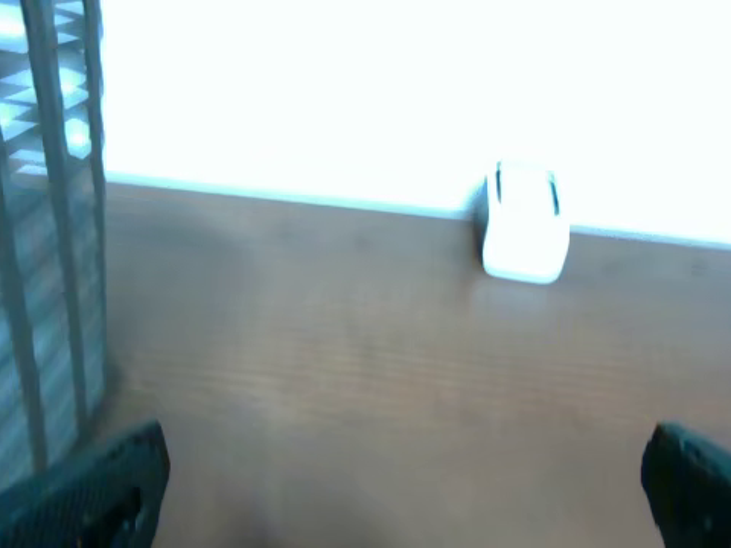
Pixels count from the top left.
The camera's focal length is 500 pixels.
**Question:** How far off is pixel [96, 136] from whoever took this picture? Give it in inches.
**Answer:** Roughly 8.9 inches.

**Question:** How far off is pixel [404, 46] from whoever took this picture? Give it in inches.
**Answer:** Roughly 21.3 inches.

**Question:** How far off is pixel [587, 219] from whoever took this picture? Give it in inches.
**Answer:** Roughly 26.3 inches.

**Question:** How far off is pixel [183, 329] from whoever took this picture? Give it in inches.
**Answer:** Roughly 15.6 inches.

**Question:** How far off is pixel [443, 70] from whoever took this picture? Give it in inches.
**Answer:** Roughly 21.9 inches.

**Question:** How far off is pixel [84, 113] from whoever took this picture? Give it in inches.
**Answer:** Roughly 8.3 inches.

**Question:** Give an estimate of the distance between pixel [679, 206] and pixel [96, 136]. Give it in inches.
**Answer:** Looks like 28.1 inches.

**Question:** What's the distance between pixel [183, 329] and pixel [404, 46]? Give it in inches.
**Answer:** Estimated: 14.8 inches.

